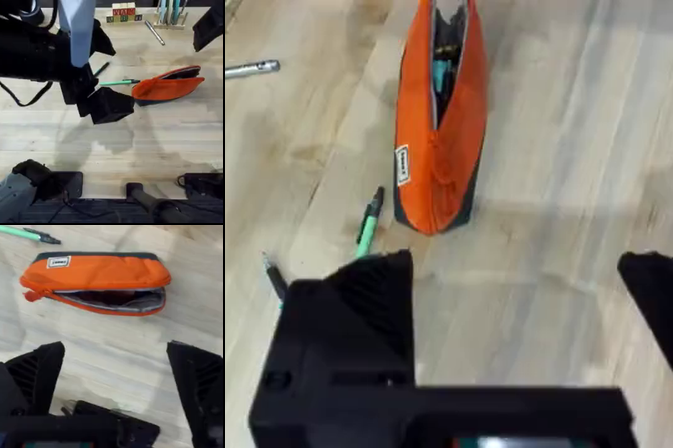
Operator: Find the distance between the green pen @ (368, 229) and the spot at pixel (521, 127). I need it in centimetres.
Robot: 19.5 cm
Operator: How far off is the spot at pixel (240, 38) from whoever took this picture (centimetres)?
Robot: 52.7 cm
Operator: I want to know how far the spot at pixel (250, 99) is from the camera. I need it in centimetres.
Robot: 50.7 cm
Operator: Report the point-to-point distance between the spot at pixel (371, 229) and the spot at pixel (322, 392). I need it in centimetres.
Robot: 33.8 cm
